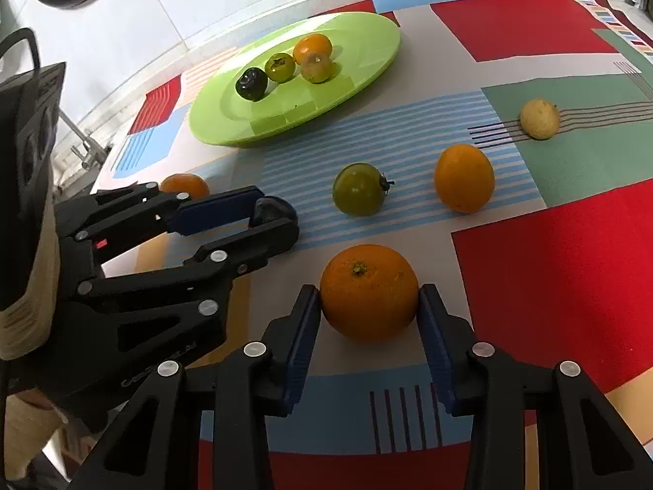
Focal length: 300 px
### How wide is the green fruit at (x=359, y=191) where the fingers would close on it? (in metres) Answer in a sentence.
It measures about 0.027 m.

### Width across the large orange at (x=367, y=284), please. (in metres) Tell me briefly.
0.036 m, roughly.

### The green fruit at (x=359, y=191) is how far from the camera? (in metres) Tell me briefly.
Maybe 0.147 m.

### Checking: how far is the green plate from my camera right now? (in metres) Tell me briefly.
Roughly 0.256 m.

